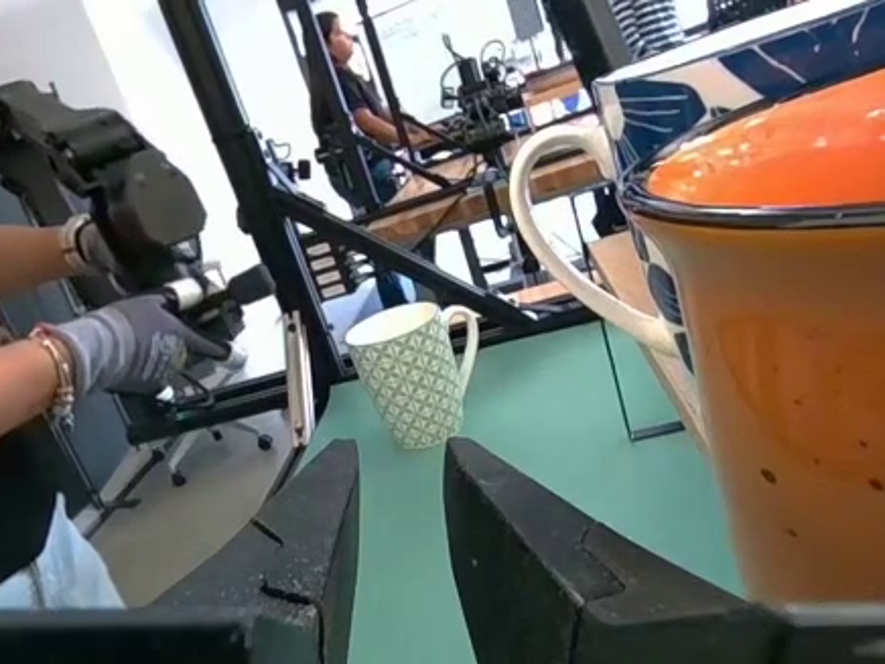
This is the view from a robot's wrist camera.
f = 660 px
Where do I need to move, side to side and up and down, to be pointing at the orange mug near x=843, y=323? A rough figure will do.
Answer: 4 cm right and 4 cm up
